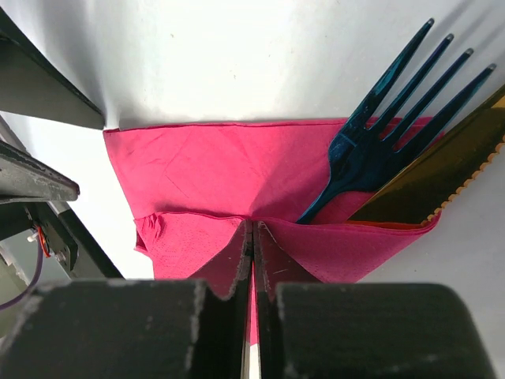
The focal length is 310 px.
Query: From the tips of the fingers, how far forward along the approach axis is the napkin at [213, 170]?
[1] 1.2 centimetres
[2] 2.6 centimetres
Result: [2] 2.6 centimetres
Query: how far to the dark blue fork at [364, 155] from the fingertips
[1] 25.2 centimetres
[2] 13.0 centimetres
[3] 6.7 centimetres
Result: [3] 6.7 centimetres
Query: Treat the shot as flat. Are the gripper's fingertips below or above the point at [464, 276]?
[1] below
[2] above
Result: [2] above
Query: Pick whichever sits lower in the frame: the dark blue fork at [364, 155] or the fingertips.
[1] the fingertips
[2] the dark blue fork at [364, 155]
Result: [1] the fingertips
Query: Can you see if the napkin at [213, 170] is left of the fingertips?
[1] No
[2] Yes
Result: [2] Yes
